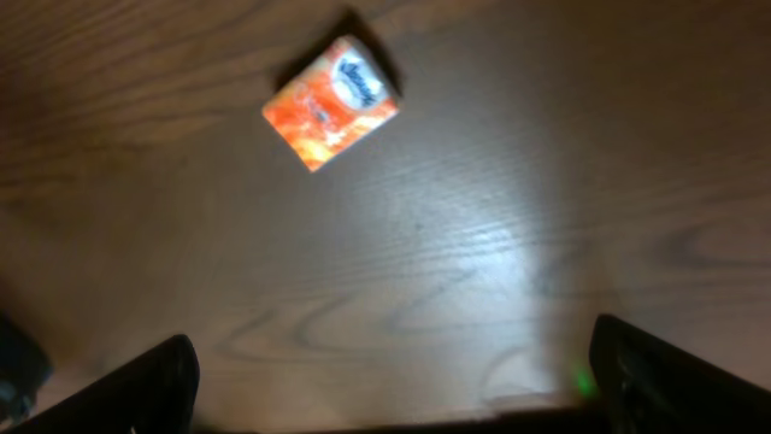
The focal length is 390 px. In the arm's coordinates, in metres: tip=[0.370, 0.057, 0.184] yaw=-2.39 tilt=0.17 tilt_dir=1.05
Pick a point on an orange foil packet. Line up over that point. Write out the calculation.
Orange foil packet: at (335, 103)
Where the gripper would land: (431, 135)
Gap right in the picture ≈ -0.057 m
Gap up in the picture ≈ 0.026 m
Picture right, in the arm's axes = (cos(yaw), sin(yaw)) = (cos(-2.39), sin(-2.39)) = (-0.731, -0.683)
Picture up, in the arm's axes = (-sin(yaw), cos(yaw)) = (0.683, -0.731)
Move = gap right * picture right + gap up * picture up = -0.057 * (-0.731, -0.683) + 0.026 * (0.683, -0.731) = (0.059, 0.020) m
New position = tip + move = (0.370, 0.057) + (0.059, 0.020) = (0.429, 0.077) m
Length of the move = sqrt(0.059^2 + 0.020^2) = 0.062 m
Already lined up (within 0.02 m)? 0.062 >= 0.02, so no
